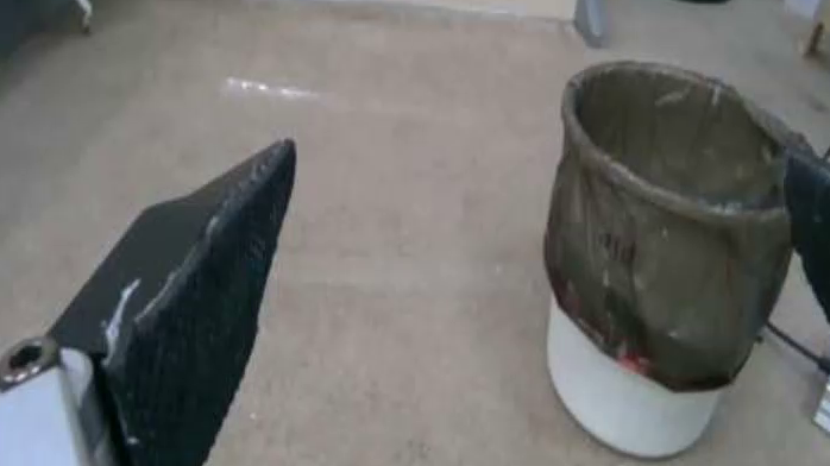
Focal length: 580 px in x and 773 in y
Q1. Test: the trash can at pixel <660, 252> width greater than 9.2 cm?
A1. yep

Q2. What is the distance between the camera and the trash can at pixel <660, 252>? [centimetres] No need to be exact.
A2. 52

